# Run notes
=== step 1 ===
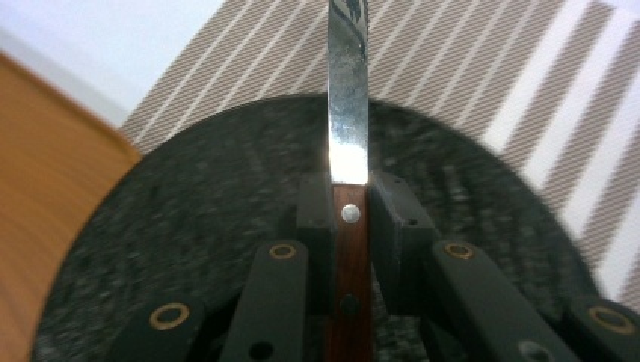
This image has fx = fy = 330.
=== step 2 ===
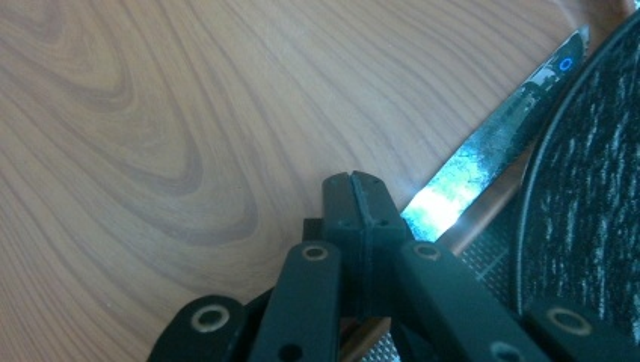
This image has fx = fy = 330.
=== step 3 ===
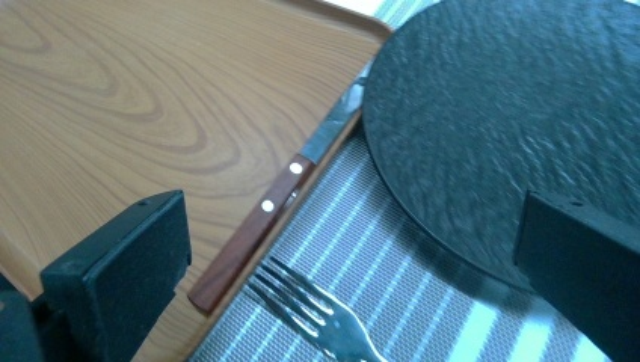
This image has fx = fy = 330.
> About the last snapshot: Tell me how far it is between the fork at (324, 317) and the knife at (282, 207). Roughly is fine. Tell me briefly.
62 mm
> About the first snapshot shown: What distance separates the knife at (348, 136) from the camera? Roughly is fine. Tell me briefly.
Depth: 97 mm.
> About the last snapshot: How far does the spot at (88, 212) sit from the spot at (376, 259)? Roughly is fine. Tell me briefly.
About 176 mm apart.
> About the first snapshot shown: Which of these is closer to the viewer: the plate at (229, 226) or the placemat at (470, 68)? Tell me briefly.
The nearer one is the plate.
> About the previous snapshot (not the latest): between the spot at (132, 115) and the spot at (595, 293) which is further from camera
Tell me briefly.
The spot at (132, 115), by depth.
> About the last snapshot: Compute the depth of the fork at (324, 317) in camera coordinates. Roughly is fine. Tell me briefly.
It's about 164 mm away.
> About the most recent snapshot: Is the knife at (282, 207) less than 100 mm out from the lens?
no
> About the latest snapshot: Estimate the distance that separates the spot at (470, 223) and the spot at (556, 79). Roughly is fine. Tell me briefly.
My estimate is 121 mm.
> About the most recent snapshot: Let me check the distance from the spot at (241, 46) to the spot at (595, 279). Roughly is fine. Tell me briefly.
roughly 250 mm
